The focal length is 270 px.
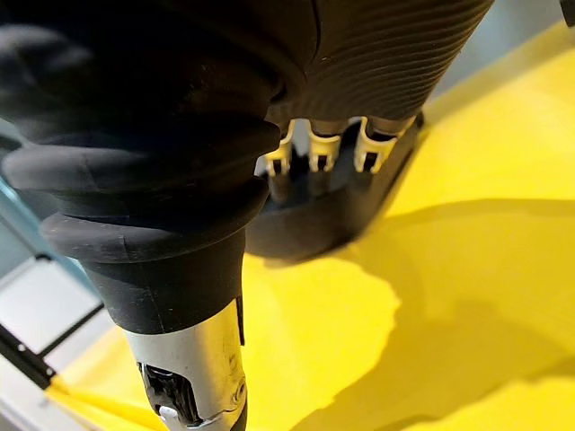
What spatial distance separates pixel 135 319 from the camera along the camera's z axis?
2.82 inches

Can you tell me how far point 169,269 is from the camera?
0.063 meters

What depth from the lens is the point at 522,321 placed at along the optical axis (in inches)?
5.01

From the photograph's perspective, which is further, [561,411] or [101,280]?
[561,411]

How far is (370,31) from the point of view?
0.212 ft

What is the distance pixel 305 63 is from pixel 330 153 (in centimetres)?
9.7

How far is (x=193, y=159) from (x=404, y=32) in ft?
0.194

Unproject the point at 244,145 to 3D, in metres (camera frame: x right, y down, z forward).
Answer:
(-0.008, -0.018, 0.061)

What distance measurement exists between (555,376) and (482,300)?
0.044 meters

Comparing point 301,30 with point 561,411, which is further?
point 561,411

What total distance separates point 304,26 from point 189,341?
0.273 feet

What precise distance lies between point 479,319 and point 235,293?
13.2 cm

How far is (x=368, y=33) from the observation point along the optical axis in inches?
2.56

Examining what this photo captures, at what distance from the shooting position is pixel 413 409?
12.5 centimetres

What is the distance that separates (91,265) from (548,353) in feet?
0.561

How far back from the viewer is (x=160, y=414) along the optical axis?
0.094 m

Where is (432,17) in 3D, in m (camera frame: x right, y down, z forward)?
(0.035, -0.048, 0.062)

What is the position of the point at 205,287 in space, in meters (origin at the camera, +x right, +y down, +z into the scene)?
(-0.019, 0.016, 0.069)

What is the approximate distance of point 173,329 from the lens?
0.240 ft

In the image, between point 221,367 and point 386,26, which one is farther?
point 221,367

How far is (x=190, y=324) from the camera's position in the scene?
7.3 centimetres
